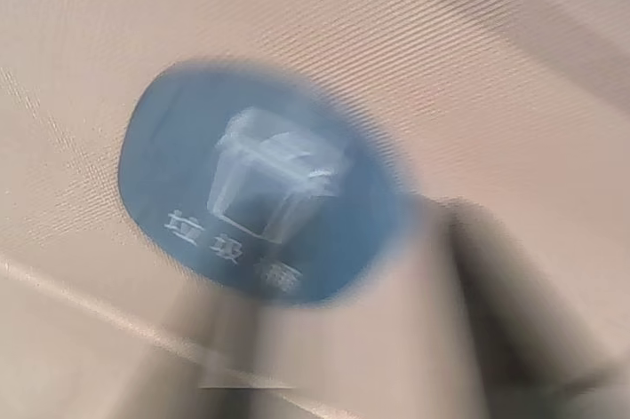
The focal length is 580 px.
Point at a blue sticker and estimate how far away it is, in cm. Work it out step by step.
Location: (264, 193)
Edges: (127, 130), (396, 235)
Size in the image = sqrt((396 - 127)**2 + (235 - 130)**2) = 289 px
Physical size ~ 10.3 cm
Depth = focal length * physical size / size in the image = 580 * 10.3 / 289 = 20.7 cm
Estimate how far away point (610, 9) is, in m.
0.144
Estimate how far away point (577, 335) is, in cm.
22.2
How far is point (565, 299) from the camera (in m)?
0.215
